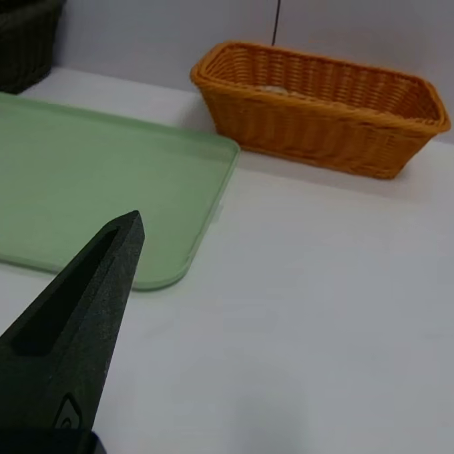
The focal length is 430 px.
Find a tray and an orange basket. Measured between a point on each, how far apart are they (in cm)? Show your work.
Tray: pixel (5, 173), depth ≈ 41.8 cm
Orange basket: pixel (318, 126), depth ≈ 47.7 cm
Difference across the image ≈ 31.6 cm
Depth difference = 47.7 − 41.8 = 5.9 cm
Distance = √(difference across the image² + depth difference²) = √(31.6² + 5.9²) = 32.1 cm
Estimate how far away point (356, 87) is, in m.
0.600
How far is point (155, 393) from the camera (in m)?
0.261
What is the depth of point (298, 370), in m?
0.290
